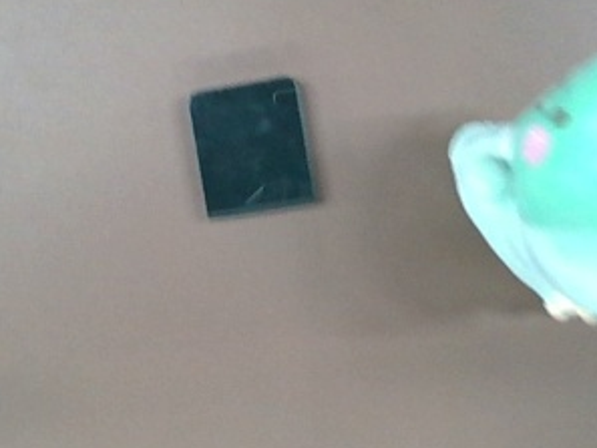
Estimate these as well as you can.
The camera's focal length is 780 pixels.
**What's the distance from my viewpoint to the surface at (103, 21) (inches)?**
It's roughly 19.7 in from the lens.

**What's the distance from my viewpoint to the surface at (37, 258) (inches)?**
It's roughly 20.7 in from the lens.

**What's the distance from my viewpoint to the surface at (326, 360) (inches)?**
It's roughly 20.9 in from the lens.

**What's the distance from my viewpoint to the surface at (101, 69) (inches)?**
It's roughly 19.9 in from the lens.

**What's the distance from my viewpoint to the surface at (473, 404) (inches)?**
It's roughly 21.0 in from the lens.

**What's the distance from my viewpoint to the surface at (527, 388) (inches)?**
It's roughly 20.9 in from the lens.

